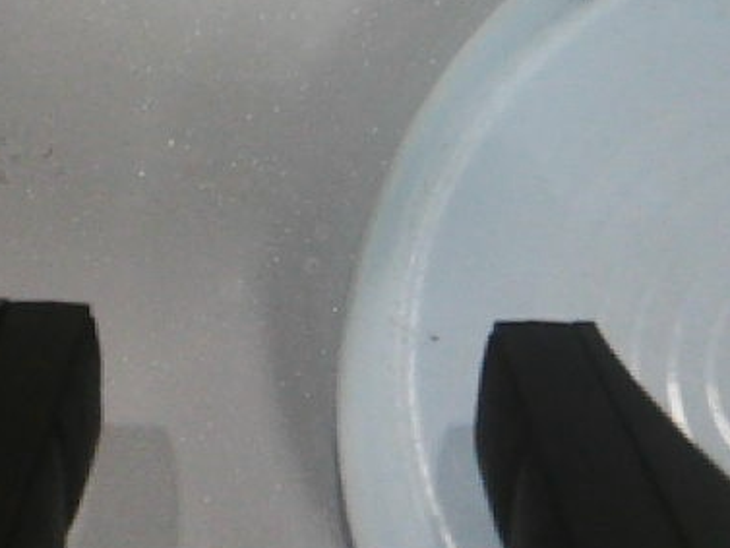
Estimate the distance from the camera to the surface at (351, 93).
18 cm, roughly.

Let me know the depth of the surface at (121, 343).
The depth is 18 cm.

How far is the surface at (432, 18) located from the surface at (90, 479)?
Roughly 11 cm.

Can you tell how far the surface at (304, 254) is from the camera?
Roughly 18 cm.

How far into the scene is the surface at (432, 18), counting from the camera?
17 cm from the camera.

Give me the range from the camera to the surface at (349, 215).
The surface at (349, 215) sits about 18 cm away.

